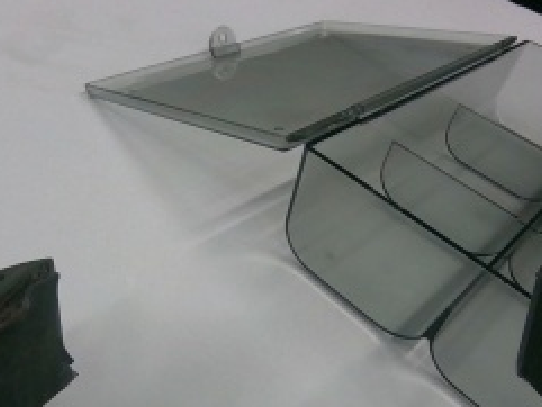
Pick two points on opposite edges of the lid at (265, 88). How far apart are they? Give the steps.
Real size ≈ 15.3 cm
Edges: (93, 96), (442, 80)
Size in the image = √((442 − 93)² + (96 − 80)²) = 349 px
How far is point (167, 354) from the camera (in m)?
0.144
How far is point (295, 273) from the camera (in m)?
0.174
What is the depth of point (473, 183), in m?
0.229
